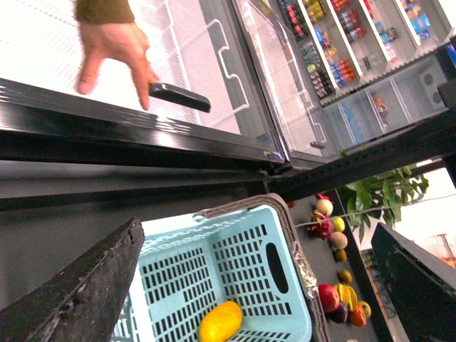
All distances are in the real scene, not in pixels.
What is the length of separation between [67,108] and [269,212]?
0.422 metres

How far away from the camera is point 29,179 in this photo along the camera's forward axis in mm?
379

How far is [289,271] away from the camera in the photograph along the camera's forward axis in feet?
1.933

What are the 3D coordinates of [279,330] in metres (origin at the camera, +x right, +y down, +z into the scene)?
(0.105, 0.315, 0.572)

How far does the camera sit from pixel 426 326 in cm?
7.6

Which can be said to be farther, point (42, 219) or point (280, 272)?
point (280, 272)

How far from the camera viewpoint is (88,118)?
1.227 ft

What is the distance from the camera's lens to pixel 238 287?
64.6 centimetres

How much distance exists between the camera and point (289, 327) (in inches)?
22.38

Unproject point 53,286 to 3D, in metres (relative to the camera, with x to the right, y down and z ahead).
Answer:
(-0.041, 0.026, 0.066)

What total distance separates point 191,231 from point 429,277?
1.380 feet

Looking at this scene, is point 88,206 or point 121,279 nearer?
point 121,279

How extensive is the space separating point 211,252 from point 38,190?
0.406m

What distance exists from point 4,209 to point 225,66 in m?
0.733

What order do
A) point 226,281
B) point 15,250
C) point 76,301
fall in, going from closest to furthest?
point 76,301 → point 15,250 → point 226,281

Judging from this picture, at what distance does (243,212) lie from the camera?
0.511 m

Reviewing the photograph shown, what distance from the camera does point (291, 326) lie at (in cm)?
56.8
